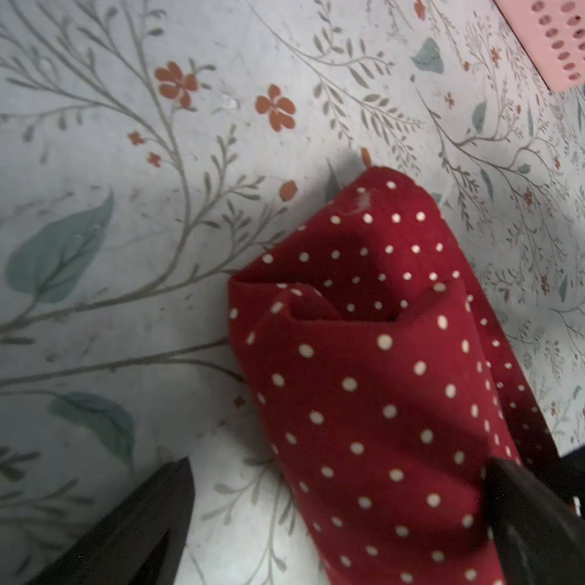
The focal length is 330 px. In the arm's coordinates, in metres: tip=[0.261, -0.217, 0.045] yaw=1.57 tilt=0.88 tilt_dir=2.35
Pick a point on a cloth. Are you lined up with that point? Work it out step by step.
Cloth: at (385, 379)
Spot straight below the gripper: (334, 477)
Error right in the image: about 0.000 m
Error up in the image: about 0.028 m
Image right, in the arm's axes = (cos(yaw), sin(yaw)) = (cos(1.57), sin(1.57)) = (0.001, 1.000)
Image up, in the arm's axes = (-sin(yaw), cos(yaw)) = (-1.000, 0.001)
Move = error right * image right + error up * image up = 0.000 * (0.001, 1.000) + 0.028 * (-1.000, 0.001) = (-0.028, 0.000) m
Target = tip + move = (0.261, -0.217) + (-0.028, 0.000) = (0.233, -0.217) m
Distance to move = sqrt((-0.028)^2 + 0.000^2) = 0.028 m
Lined up (within 0.02 m)? 0.028 >= 0.02, so no
